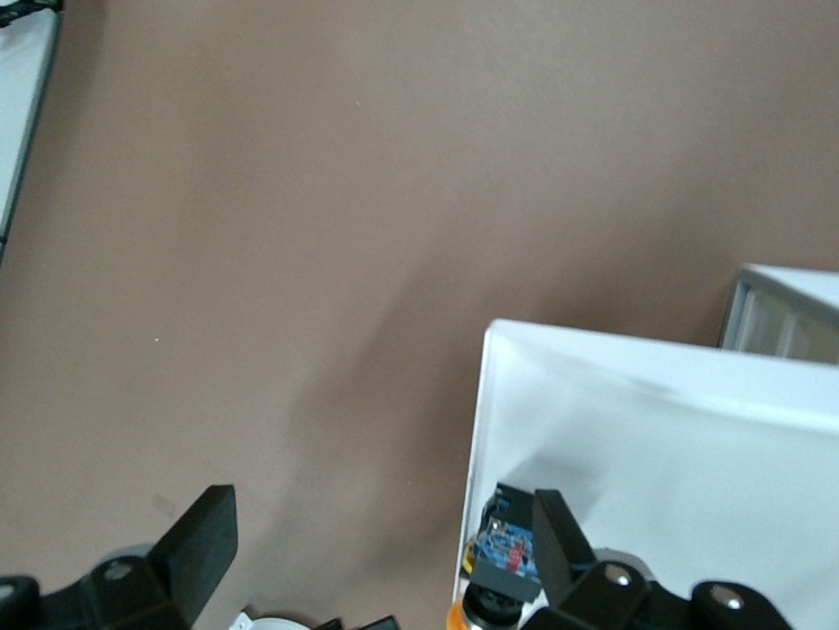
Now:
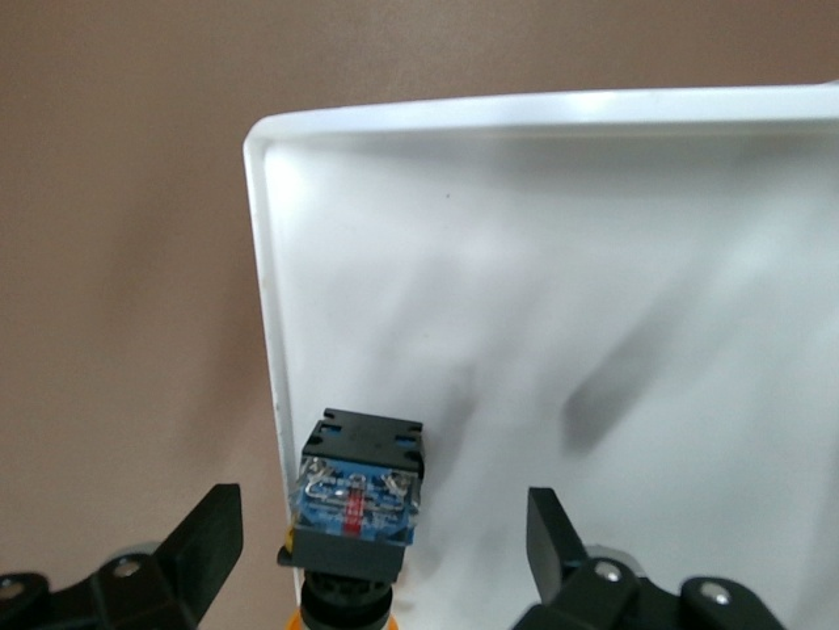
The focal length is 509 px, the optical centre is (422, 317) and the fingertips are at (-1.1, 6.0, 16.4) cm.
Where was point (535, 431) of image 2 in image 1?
[638, 521]
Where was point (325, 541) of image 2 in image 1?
[494, 570]
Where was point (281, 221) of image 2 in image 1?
[497, 371]
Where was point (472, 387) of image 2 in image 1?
[596, 487]
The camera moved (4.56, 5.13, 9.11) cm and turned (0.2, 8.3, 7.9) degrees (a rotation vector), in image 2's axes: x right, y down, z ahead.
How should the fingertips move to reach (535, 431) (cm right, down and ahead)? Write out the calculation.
Same point in image 1: (638, 521)
Lens distortion: small
Without the rotation = (638, 521) rotated by (-0.2, -8.3, -7.9) degrees = (580, 487)
Parallax in y = 487 - 431 = 56 px
Pixels from centre = 487 - 317 = 170 px
Depth = (focal length * move down - pixels from centre * move ahead) / parallax = (509 * 5.13 - 170 * 9.11) / 56 = (2611.17 - 1548.7) / 56 = 1062.47 / 56 = 19.0 cm
Right of the camera = (x - centre x) * depth / focal length = (535 - 422) * 19.0 / 509 = 4.2 cm
Down from the camera = (y - centre y) * depth / focal length = (431 - 317) * 19.0 / 509 = 4.3 cm
From the fingertips = (right, down, depth) - fingertips = (4.2, 4.3, 19.0) - (-1.1, 6.0, 16.4) = (5.3, -1.7, 2.6) cm
Is that point where the fingertips would close? no
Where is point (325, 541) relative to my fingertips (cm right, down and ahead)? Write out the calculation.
Same point in image 1: (494, 570)
Lens distortion: small
Without the rotation = (494, 570) rotated by (-0.2, -8.3, -7.9) degrees = (454, 561)
Parallax in x = 454 - 325 = 129 px
Pixels from centre = 454 - 422 = 32 px
Depth = (focal length * move right - pixels from centre * move ahead) / parallax = (509 * 4.56 - 32 * 9.11) / 129 = (2321.04 - 291.52) / 129 = 2029.52 / 129 = 15.7 cm
Right of the camera = (x - centre x) * depth / focal length = (325 - 422) * 15.7 / 509 = -3.0 cm
Down from the camera = (y - centre y) * depth / focal length = (541 - 317) * 15.7 / 509 = 6.9 cm
From the fingertips = (right, down, depth) - fingertips = (-3.0, 6.9, 15.7) - (-1.1, 6.0, 16.4) = (-1.9, 0.9, -0.7) cm
Is that point where the fingertips would close? yes
